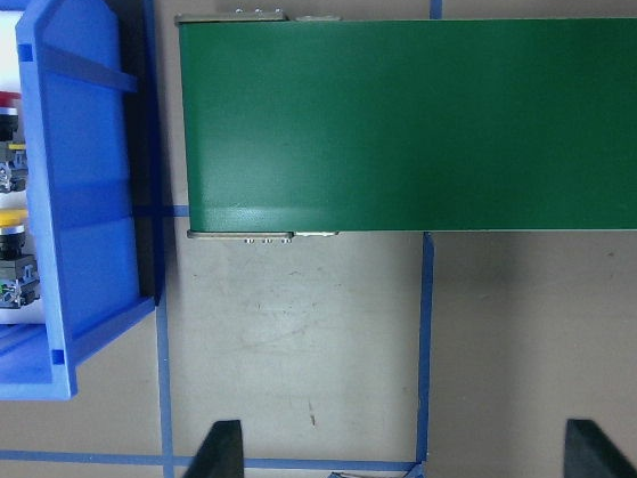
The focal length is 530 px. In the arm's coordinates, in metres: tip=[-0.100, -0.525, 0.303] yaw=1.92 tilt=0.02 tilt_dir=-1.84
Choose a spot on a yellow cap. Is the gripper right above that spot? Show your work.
Yellow cap: at (11, 216)
Going straight down, the gripper lands at: (389, 269)
Error right in the picture ≈ -0.300 m
Error up in the picture ≈ 0.057 m
Picture right, in the arm's axes = (cos(yaw), sin(yaw)) = (cos(1.92), sin(1.92)) = (-0.342, 0.940)
Picture up, in the arm's axes = (-sin(yaw), cos(yaw)) = (-0.940, -0.342)
Move = error right × picture right + error up × picture up = -0.300 × (-0.342, 0.940) + 0.057 × (-0.940, -0.342) = (0.049, -0.301) m
Target = tip + move = (-0.100, -0.525) + (0.049, -0.301) = (-0.051, -0.826) m
Distance to move = √(0.049² + (-0.301)²) = 0.305 m
Lined up (within 0.02 m)? 0.305 ≥ 0.02, so no
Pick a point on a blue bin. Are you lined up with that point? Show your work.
Blue bin: at (74, 84)
Going straight down, the gripper lands at: (389, 269)
Error right in the picture ≈ -0.218 m
Error up in the picture ≈ 0.149 m
Picture right, in the arm's axes = (cos(yaw), sin(yaw)) = (cos(1.92), sin(1.92)) = (-0.342, 0.940)
Picture up, in the arm's axes = (-sin(yaw), cos(yaw)) = (-0.940, -0.342)
Move = error right × picture right + error up × picture up = -0.218 × (-0.342, 0.940) + 0.149 × (-0.940, -0.342) = (-0.066, -0.256) m
Target = tip + move = (-0.100, -0.525) + (-0.066, -0.256) = (-0.166, -0.781) m
Distance to move = √((-0.066)² + (-0.256)²) = 0.264 m
Lined up (within 0.02 m)? 0.264 ≥ 0.02, so no
